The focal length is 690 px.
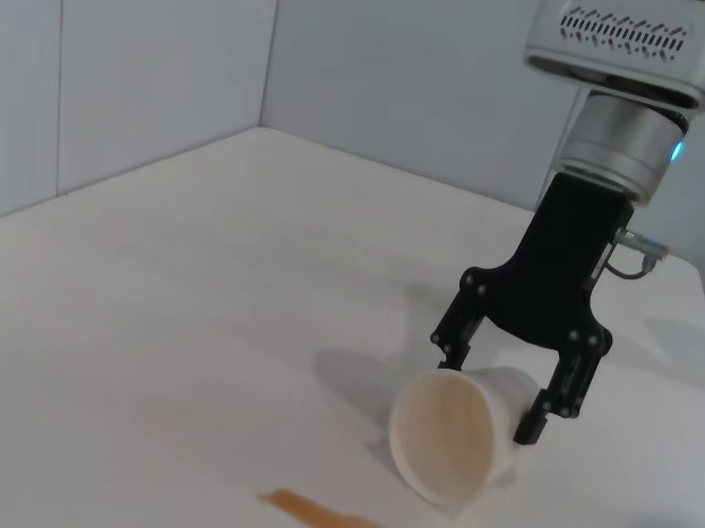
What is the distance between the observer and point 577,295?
0.367 m

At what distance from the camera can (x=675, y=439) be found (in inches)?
19.67

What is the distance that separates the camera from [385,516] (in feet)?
1.210

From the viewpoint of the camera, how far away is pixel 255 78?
2.937 feet

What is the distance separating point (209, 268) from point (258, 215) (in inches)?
5.16

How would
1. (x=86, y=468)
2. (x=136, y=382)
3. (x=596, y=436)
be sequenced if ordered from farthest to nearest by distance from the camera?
(x=596, y=436), (x=136, y=382), (x=86, y=468)

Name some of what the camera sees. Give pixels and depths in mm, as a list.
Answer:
- cup (449, 436): 389 mm

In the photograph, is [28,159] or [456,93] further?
[456,93]

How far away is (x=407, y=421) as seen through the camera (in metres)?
0.400

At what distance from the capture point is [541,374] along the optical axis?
1.753ft

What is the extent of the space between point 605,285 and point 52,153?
0.549 metres

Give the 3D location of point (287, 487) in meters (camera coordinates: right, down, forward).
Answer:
(-0.035, 0.121, 0.371)

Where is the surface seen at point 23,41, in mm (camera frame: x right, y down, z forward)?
(-247, -168, 522)

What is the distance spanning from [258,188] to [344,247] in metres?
0.142

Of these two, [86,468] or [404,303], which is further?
[404,303]

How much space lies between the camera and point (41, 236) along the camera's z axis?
0.549 metres

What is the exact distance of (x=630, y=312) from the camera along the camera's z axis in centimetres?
67.7

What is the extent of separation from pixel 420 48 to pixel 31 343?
59.1 cm
